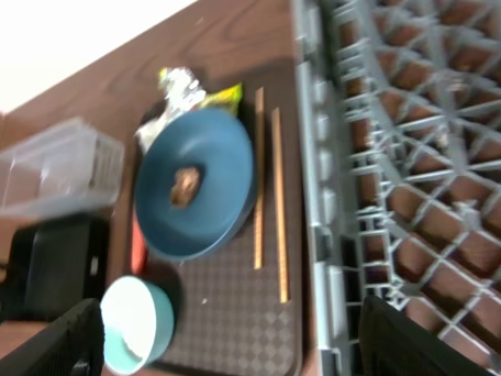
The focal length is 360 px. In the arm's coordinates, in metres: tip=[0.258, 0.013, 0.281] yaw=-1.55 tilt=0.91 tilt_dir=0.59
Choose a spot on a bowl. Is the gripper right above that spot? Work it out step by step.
Bowl: pixel (202, 143)
Going straight down, the gripper lands at: (418, 313)
Gap right in the image ≈ -0.248 m
Gap up in the image ≈ 0.229 m
Image right, in the arm's axes = (cos(yaw), sin(yaw)) = (cos(-1.55), sin(-1.55)) = (0.021, -1.000)
Image up, in the arm's axes = (-sin(yaw), cos(yaw)) = (1.000, 0.021)
Move = gap right × image right + gap up × image up = -0.248 × (0.021, -1.000) + 0.229 × (1.000, 0.021) = (0.224, 0.253) m
New position = tip + move = (0.258, 0.013) + (0.224, 0.253) = (0.482, 0.266) m
Distance to move = √(0.224² + 0.253²) = 0.338 m
Lined up (within 0.02 m)? 0.338 ≥ 0.02, so no
